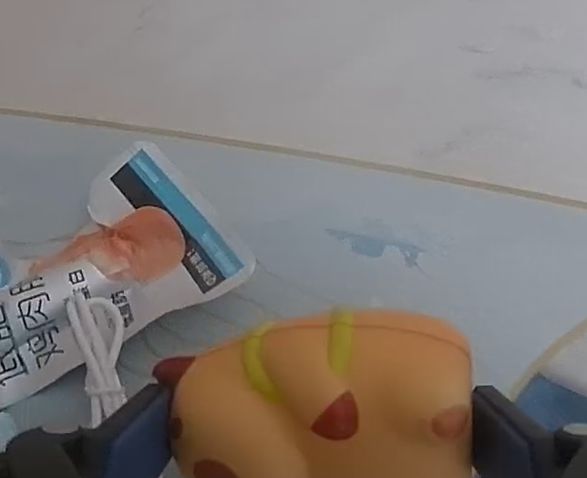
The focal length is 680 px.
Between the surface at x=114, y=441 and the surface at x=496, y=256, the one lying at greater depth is the surface at x=496, y=256.
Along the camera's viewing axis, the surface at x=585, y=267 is 23.0 cm out.
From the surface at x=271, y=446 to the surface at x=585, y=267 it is 15.6 cm.
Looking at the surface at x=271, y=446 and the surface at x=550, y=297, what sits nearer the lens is the surface at x=271, y=446.
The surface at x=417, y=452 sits 11.8 cm from the camera.
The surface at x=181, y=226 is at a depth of 23.2 cm.
